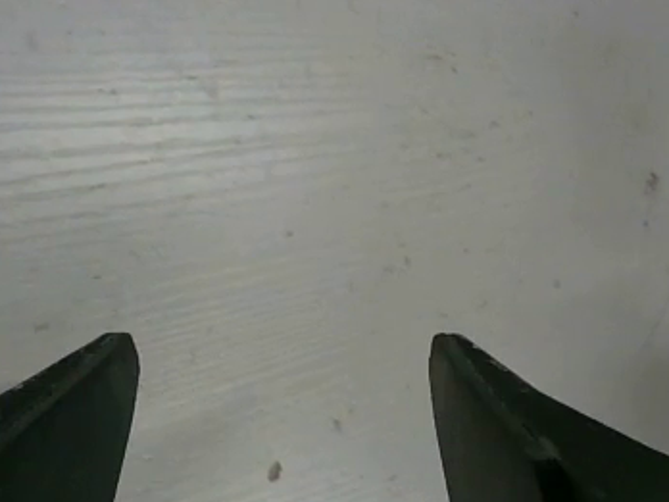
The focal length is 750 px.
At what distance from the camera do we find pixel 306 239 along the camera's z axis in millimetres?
228

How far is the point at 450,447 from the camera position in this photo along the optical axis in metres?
0.129

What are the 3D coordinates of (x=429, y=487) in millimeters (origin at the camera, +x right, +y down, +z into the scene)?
(31, 77, 245)

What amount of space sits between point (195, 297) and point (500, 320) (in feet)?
0.373

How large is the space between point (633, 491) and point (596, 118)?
0.829 ft

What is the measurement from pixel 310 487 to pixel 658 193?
19.4 centimetres

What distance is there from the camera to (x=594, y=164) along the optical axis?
0.976ft

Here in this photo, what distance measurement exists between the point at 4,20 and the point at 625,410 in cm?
25.7

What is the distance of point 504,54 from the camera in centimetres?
27.7

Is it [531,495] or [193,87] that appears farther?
[193,87]

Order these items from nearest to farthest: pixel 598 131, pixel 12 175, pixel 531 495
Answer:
pixel 531 495 → pixel 12 175 → pixel 598 131

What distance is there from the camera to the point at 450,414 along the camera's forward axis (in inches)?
5.07

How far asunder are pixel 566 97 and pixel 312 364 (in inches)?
5.85

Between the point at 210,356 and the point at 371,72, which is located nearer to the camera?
the point at 210,356

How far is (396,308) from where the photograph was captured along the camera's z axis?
0.244 m

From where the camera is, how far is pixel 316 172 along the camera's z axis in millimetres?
232

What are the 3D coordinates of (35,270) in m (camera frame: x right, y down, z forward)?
(-0.076, 0.005, 0.188)

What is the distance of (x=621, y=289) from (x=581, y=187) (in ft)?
0.146

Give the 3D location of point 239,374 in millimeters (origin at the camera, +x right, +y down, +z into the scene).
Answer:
(-27, 35, 214)

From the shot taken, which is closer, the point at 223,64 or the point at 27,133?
the point at 27,133

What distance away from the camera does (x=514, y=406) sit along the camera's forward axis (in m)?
0.102

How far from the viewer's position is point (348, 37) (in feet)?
0.795

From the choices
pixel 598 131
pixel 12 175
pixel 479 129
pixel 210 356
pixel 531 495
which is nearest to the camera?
pixel 531 495
